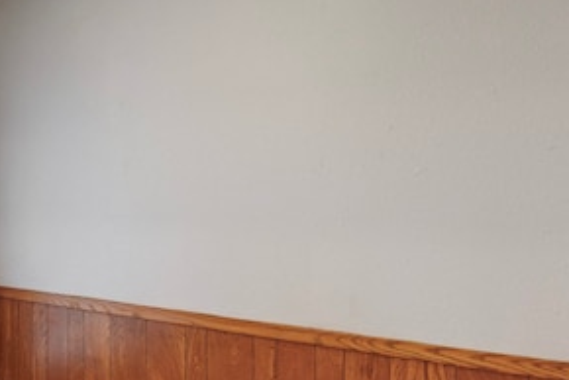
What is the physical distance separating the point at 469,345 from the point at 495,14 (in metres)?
1.06

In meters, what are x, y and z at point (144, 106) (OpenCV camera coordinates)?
(-0.64, -0.38, 2.20)

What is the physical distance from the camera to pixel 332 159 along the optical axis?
6.39 feet

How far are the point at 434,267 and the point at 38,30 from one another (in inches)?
84.4

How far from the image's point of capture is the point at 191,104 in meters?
2.13

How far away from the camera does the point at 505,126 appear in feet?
5.81

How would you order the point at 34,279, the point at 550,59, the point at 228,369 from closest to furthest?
the point at 550,59, the point at 228,369, the point at 34,279

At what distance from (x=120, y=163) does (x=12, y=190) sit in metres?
0.74

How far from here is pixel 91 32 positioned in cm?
231

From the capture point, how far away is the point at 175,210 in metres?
2.15

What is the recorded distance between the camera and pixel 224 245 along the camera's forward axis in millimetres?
2078

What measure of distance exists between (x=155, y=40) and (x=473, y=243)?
1.48 m

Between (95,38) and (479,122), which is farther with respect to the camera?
(95,38)

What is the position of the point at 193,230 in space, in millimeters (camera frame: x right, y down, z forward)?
(-404, 170, 2123)

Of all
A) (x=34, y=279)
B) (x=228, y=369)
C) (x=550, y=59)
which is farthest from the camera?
(x=34, y=279)

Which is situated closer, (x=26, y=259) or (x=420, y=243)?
(x=420, y=243)

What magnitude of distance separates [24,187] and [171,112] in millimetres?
974

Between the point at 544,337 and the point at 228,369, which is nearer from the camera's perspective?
the point at 544,337

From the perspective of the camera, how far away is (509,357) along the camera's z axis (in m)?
1.77

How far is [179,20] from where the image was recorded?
2.15 meters

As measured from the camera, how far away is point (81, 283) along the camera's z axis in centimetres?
232

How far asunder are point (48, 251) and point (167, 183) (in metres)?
0.81

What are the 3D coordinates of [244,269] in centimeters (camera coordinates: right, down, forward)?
(-18, 32, 205)
